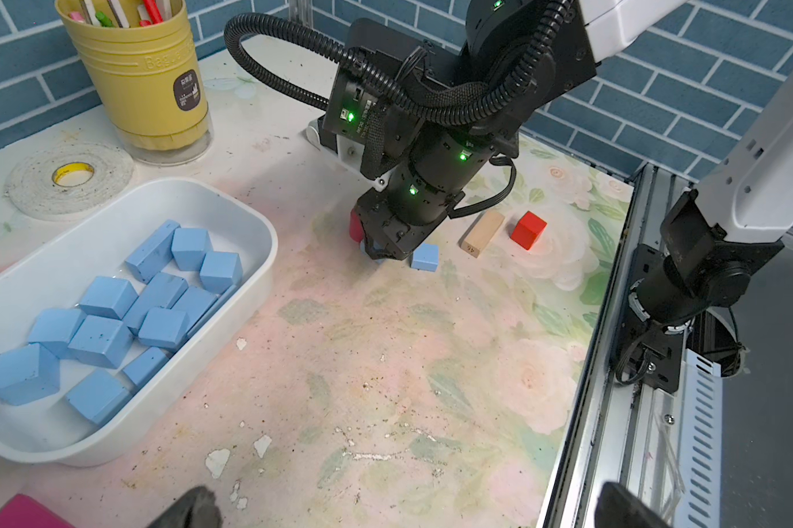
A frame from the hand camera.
1. Depth estimate for the wooden block at pixel (483, 229), please. (Unit: cm) Round it.
50
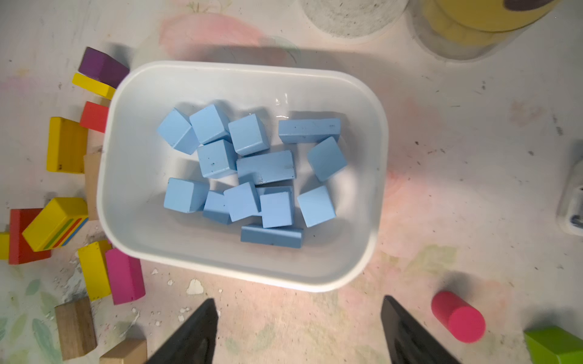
2. Depth estimate for the block at pixel (67, 134), please. (Unit: cm) Round it.
24
